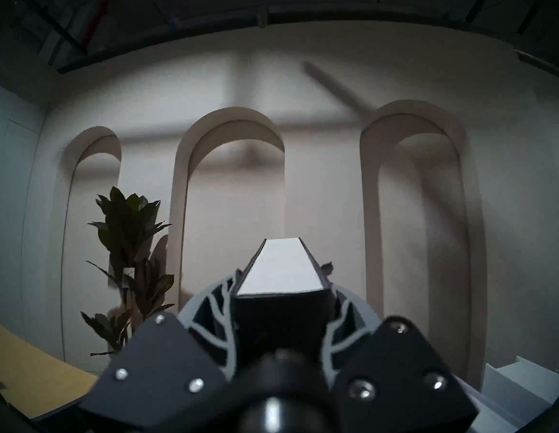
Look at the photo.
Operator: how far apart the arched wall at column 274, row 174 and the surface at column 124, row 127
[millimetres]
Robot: 1300 millimetres
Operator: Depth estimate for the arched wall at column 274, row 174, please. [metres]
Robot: 1.734 metres
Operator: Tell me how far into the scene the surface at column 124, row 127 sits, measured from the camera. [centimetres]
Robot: 175.8 centimetres
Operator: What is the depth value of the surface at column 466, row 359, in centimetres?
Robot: 135.0 centimetres
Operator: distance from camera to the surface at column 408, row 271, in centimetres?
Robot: 151.6 centimetres
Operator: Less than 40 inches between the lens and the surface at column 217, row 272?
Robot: no
